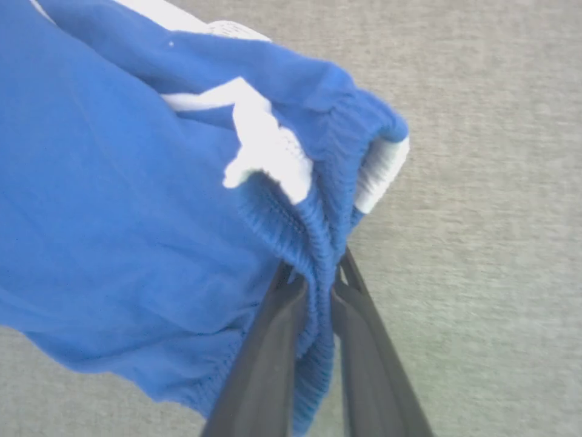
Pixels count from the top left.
- depth to pixel x=434, y=17: 12cm
- viewer distance to pixel x=389, y=297: 11cm
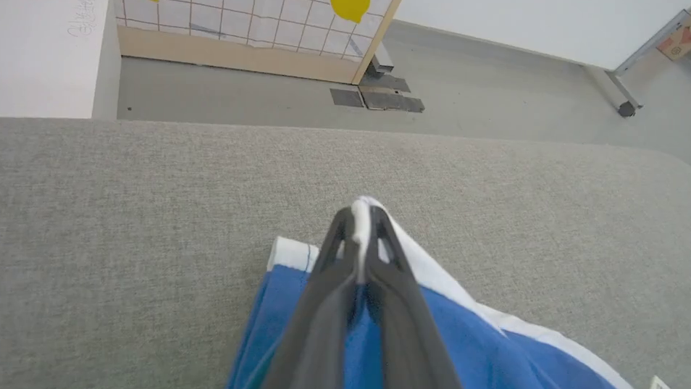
- depth to pixel x=190, y=201: 16cm
- viewer distance to pixel x=119, y=232: 14cm
